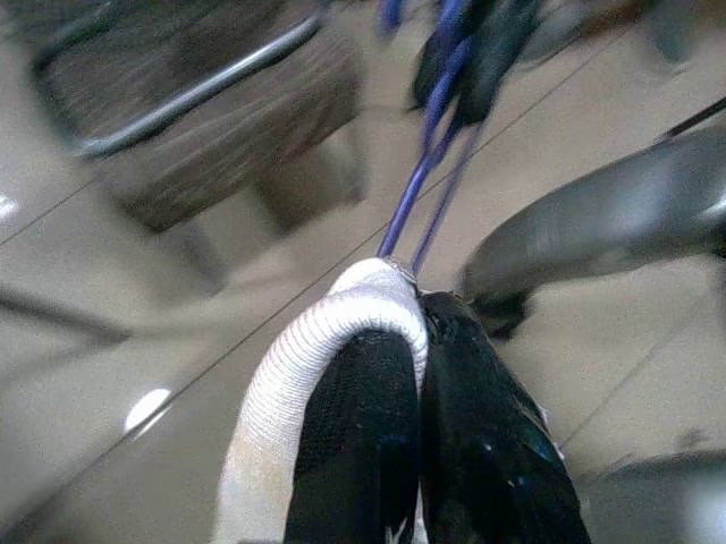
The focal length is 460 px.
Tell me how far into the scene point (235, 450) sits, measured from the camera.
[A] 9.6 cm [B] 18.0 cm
[A]

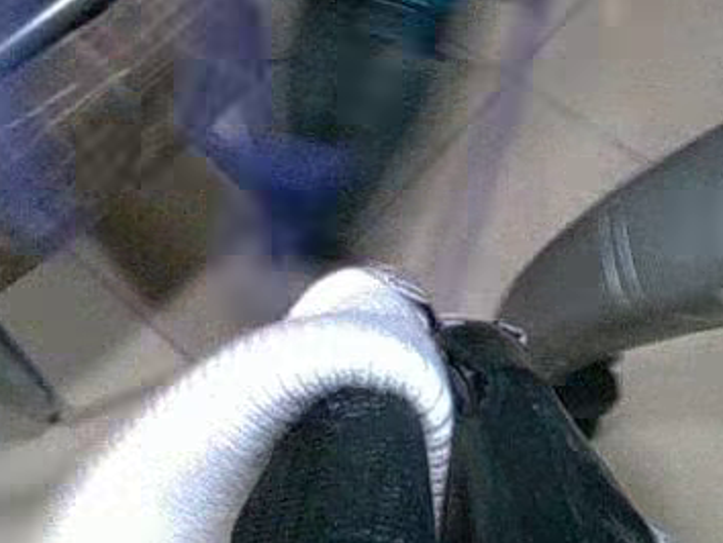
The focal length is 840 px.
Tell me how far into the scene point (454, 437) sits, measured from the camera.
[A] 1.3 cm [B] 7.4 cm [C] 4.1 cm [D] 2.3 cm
[B]

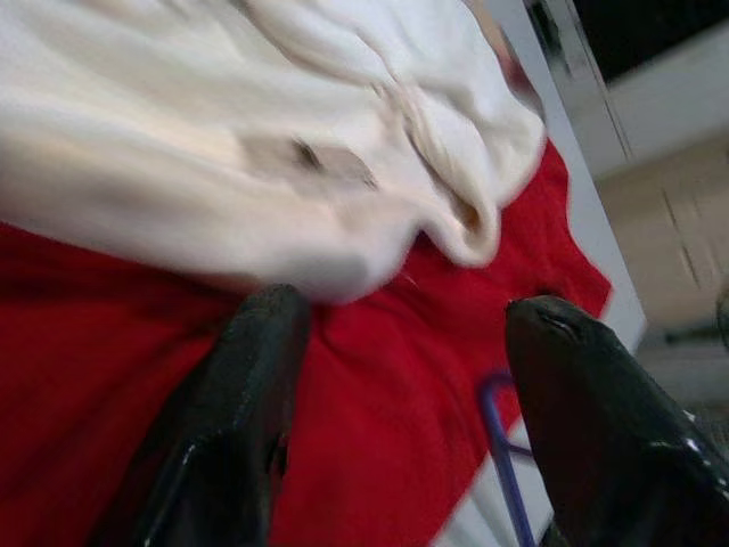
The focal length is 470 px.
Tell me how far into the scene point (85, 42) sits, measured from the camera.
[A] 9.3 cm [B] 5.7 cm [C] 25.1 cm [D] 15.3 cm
[A]

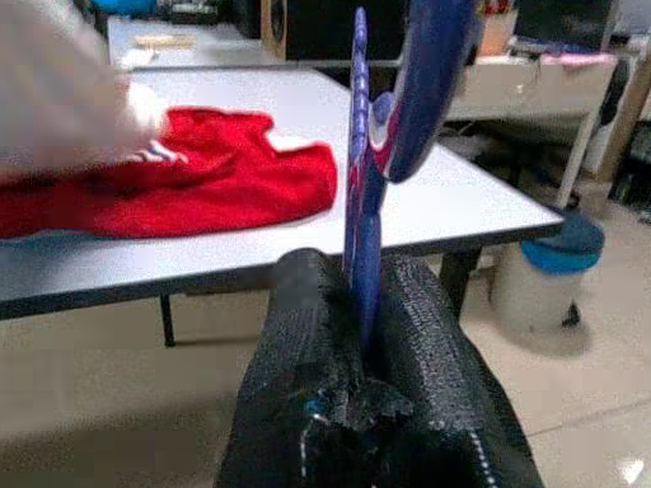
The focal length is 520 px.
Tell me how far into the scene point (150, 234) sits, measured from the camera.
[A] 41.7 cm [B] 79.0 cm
[A]

